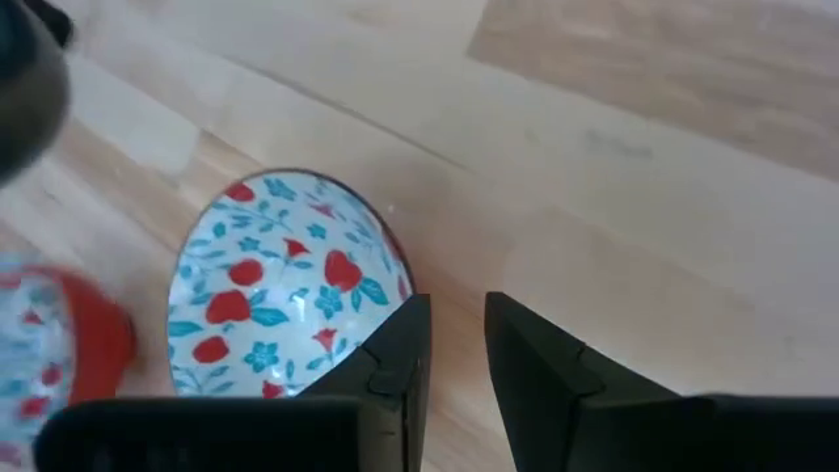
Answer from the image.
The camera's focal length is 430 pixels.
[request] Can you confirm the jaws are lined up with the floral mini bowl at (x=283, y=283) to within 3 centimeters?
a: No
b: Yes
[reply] a
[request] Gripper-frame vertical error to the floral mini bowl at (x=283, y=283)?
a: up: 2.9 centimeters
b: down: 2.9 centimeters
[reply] b
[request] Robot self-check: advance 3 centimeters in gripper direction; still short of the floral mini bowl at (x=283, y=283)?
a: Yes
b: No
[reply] a
